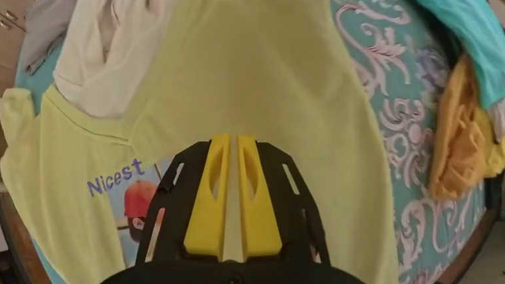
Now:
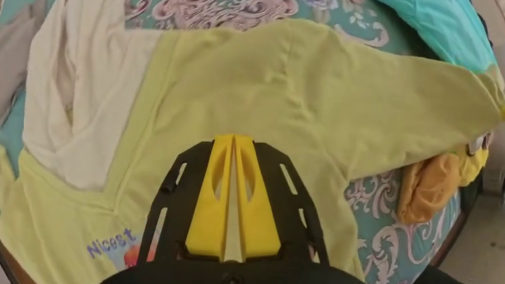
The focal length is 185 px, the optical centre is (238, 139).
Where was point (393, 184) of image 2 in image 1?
[422, 154]
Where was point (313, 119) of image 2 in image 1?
[338, 65]
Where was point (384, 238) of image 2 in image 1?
[412, 213]
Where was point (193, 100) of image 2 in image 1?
[225, 40]
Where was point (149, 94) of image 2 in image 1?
[185, 35]
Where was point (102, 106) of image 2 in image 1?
[139, 44]
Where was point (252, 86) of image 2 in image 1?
[281, 32]
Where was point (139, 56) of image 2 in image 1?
[180, 7]
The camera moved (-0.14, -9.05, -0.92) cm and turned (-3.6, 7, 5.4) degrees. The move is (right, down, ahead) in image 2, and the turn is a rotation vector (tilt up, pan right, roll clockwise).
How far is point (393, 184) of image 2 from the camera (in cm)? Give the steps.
Same point in image 1: (422, 154)
Lens distortion: too large to triangulate
Estimated depth: about 23.9 cm
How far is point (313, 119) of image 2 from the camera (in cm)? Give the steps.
Same point in image 1: (338, 65)
Lens distortion: too large to triangulate
Estimated depth: about 21.4 cm
